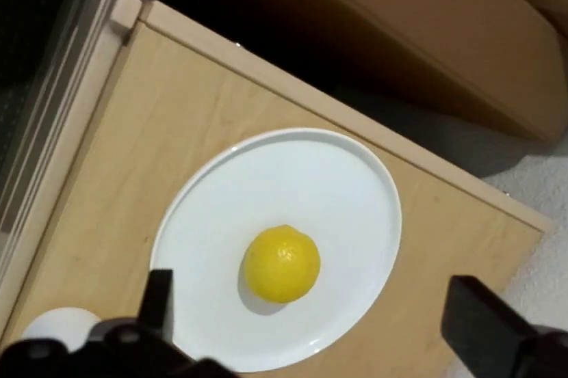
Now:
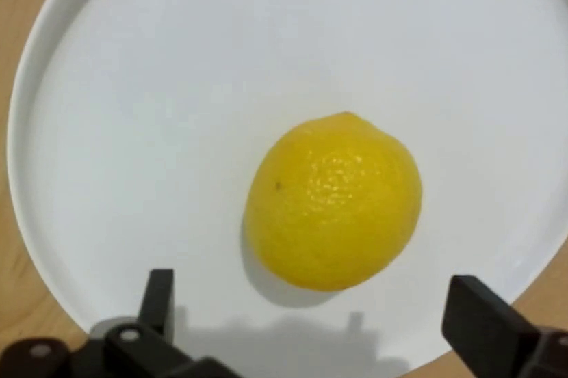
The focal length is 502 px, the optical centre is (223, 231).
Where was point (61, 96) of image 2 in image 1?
[172, 236]
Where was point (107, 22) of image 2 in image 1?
[192, 203]
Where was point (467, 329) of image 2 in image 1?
on the gripper
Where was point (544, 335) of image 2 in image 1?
on the gripper
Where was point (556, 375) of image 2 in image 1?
on the gripper
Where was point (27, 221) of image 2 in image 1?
hidden
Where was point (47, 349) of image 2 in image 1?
on the gripper
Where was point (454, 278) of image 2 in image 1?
on the gripper
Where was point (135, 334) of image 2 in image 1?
on the gripper
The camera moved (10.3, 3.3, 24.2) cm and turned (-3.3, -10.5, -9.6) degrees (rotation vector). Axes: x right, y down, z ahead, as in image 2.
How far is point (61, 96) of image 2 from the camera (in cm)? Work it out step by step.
Same point in image 1: (172, 236)
Lens distortion: small
Without the rotation = (172, 236) rotated by (3.3, 10.5, 9.6) degrees = (266, 206)
Disparity in x = 266 − 61 = 205 px
Pixels from centre = 266 − 223 = 43 px
Depth = (focal length × move right − pixels from centre × move ahead) / disparity = (502 × 10.3 − 43 × 24.2) / 205 = (5170.6 − 1040.6) / 205 = 4130 / 205 = 20.1 cm
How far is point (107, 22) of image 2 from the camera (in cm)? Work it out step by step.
Same point in image 1: (192, 203)
Lens distortion: small
Without the rotation = (192, 203) rotated by (3.3, 10.5, 9.6) degrees = (292, 177)
Disparity in x = 292 − 107 = 185 px
Pixels from centre = 292 − 223 = 69 px
Depth = (focal length × move right − pixels from centre × move ahead) / disparity = (502 × 10.3 − 69 × 24.2) / 185 = (5170.6 − 1669.8) / 185 = 3500.8 / 185 = 18.9 cm
